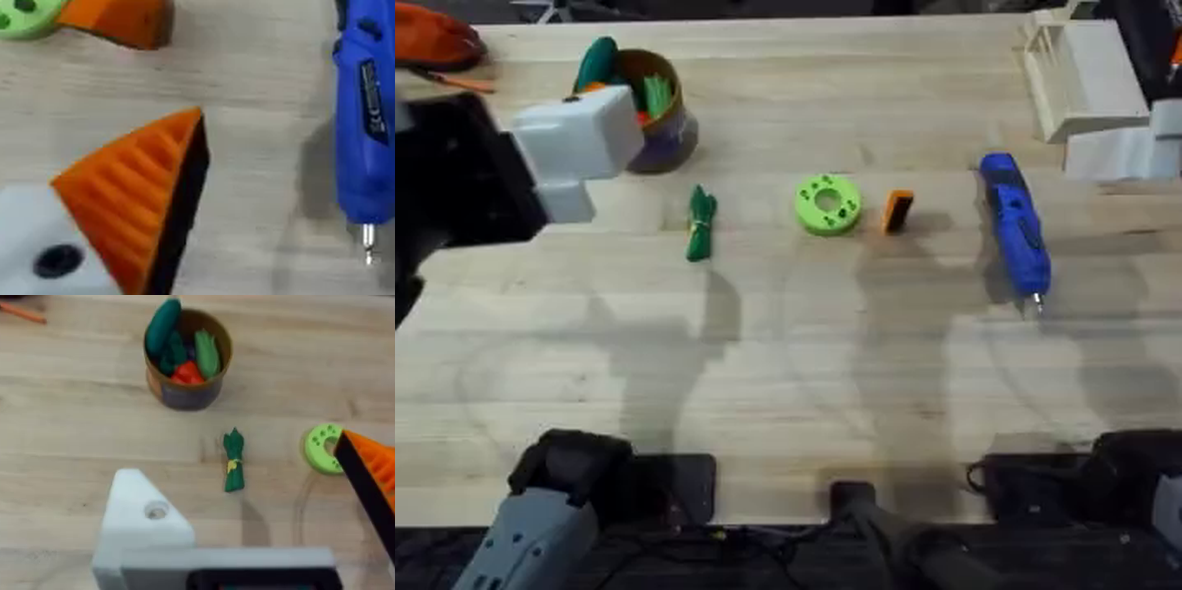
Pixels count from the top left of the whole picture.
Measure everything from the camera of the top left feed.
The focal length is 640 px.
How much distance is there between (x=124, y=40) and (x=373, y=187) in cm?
16.6

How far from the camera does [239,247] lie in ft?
1.380

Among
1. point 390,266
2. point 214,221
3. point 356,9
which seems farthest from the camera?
point 214,221

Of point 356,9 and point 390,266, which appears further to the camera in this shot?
point 390,266

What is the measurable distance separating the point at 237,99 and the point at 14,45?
0.508ft

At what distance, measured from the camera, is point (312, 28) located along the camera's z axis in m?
0.405

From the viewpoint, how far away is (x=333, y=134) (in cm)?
40.2

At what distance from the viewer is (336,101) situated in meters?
0.402

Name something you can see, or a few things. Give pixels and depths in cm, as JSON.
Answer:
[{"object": "blue screwdriver", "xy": [376, 73], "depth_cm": 35.4}]

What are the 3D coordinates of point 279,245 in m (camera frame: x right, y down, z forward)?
(0.052, 0.063, 0.414)

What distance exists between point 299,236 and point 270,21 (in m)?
0.141

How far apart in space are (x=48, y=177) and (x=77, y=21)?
136 mm

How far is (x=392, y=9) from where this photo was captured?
355 mm

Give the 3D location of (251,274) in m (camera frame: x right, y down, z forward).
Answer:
(0.035, 0.082, 0.419)

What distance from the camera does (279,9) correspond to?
41.1 centimetres

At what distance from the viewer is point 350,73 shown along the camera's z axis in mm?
361

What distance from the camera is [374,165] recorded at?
35.2 centimetres

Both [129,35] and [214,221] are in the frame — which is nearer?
[129,35]
